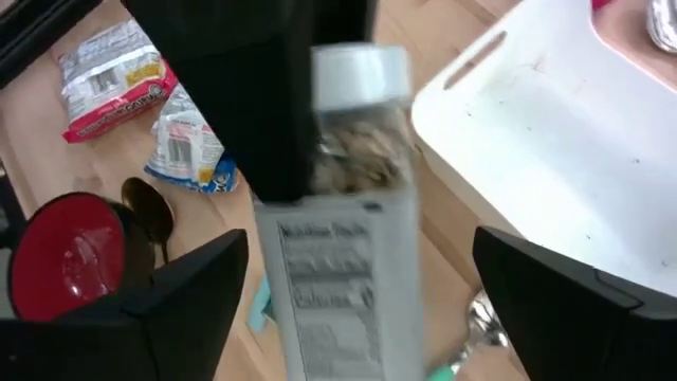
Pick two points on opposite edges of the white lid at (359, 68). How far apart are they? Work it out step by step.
Actual size: about 1.3 cm
Opposite edges: (358, 44), (363, 105)
Size in the image = sqrt((363 - 358)^2 + (105 - 44)^2) = 61 px
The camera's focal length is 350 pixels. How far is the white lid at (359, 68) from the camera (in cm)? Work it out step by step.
Distance = focal length * actual size / size in the image = 350 * 1.3 / 61 = 7.5 cm
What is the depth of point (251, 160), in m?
0.08
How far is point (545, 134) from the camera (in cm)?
27.1
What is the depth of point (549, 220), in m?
0.26
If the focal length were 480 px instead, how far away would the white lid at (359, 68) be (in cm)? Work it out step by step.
Distance = focal length * actual size / size in the image = 480 * 1.3 / 61 = 10.2 cm
